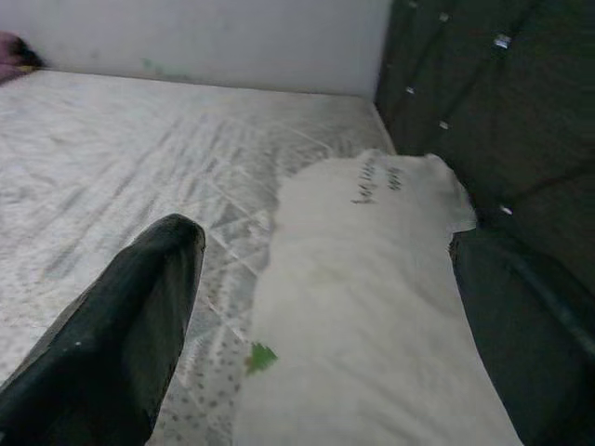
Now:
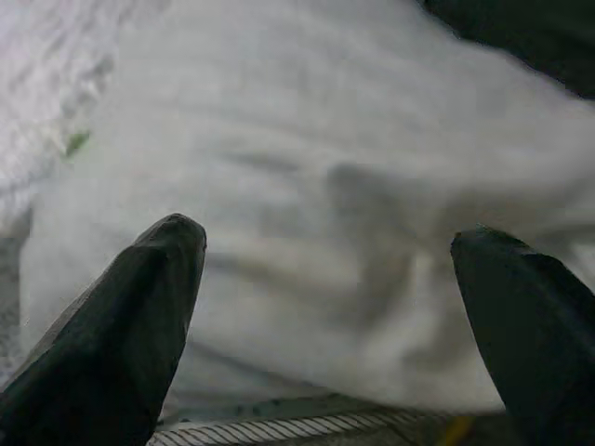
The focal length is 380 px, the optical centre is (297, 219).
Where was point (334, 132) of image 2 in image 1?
[436, 417]
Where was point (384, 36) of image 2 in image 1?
[459, 325]
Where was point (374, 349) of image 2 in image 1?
out of view
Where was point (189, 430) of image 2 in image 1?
out of view
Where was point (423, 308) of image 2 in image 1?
out of view
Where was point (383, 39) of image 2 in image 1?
[458, 328]
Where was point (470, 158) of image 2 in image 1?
out of view
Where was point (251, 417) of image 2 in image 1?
out of view
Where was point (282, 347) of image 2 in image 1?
out of view
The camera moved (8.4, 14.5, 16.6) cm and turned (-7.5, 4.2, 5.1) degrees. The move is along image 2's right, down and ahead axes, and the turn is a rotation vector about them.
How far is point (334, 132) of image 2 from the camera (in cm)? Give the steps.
Same point in image 1: (436, 417)
Lens distortion: small
Corrected for the turn = (436, 417) rotated by (7.5, -4.2, -5.1) degrees = (412, 343)
Parallax in y = 343 - 132 = 211 px
Pixels from centre = 343 - 219 = 124 px
Depth = (focal length × move down - pixels from centre × move ahead) / parallax = (380 × 14.5 - 124 × 16.6) / 211 = (5510 - 2058.4) / 211 = 3451.6 / 211 = 16.4 cm
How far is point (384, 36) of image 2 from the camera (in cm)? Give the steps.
Same point in image 1: (459, 325)
Lens distortion: small
Corrected for the turn = (459, 325) rotated by (7.5, -4.2, -5.1) degrees = (430, 258)
Parallax in y = 258 - 36 = 222 px
Pixels from centre = 258 - 219 = 39 px
Depth = (focal length × move down - pixels from centre × move ahead) / parallax = (380 × 14.5 - 39 × 16.6) / 222 = (5510 - 647.4) / 222 = 4862.6 / 222 = 21.9 cm
